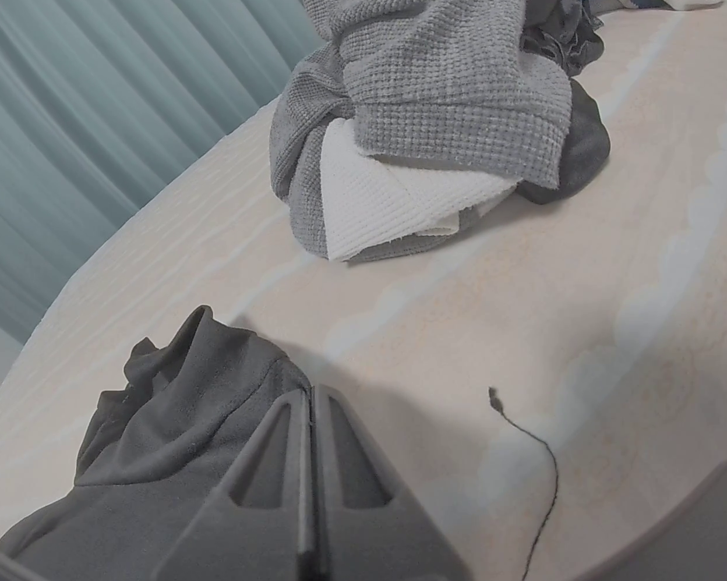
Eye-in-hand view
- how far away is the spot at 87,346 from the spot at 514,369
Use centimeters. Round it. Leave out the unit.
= 46
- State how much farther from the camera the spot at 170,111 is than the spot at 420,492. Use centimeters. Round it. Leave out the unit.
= 85
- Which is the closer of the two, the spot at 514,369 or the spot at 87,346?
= spot at 514,369
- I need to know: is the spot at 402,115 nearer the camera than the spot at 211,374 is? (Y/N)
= Y
